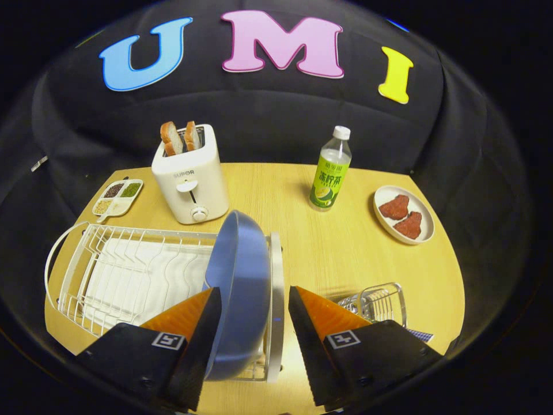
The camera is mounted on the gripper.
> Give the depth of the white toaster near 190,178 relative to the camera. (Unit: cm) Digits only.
28.0
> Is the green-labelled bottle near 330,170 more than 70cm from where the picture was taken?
no
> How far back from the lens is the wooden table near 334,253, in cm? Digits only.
34.3
